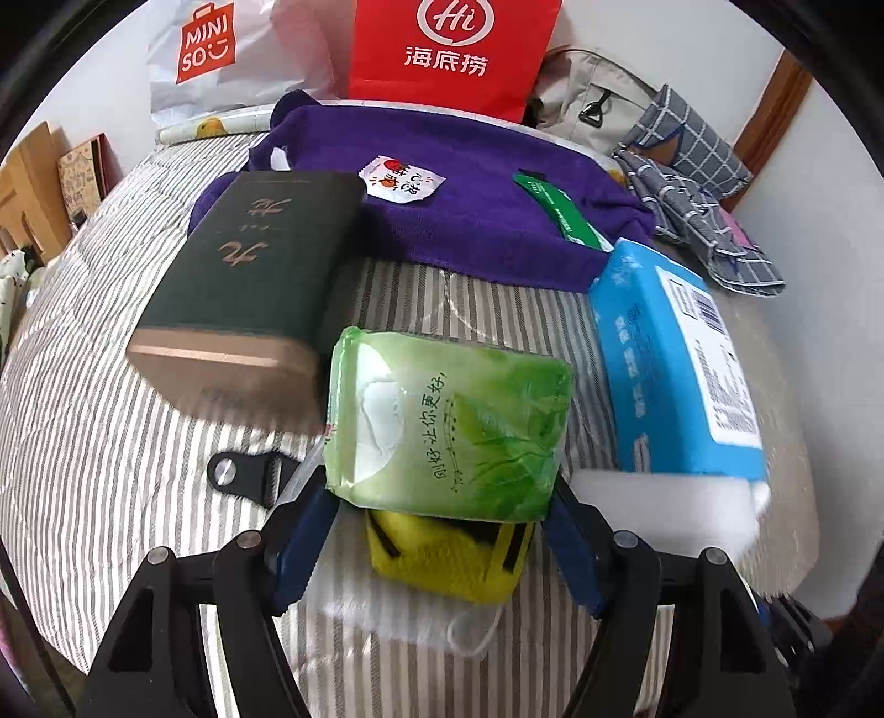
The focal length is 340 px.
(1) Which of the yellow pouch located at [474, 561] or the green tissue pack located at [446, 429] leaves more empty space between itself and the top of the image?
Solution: the yellow pouch
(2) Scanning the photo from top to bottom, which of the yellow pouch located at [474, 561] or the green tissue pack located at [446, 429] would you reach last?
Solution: the yellow pouch
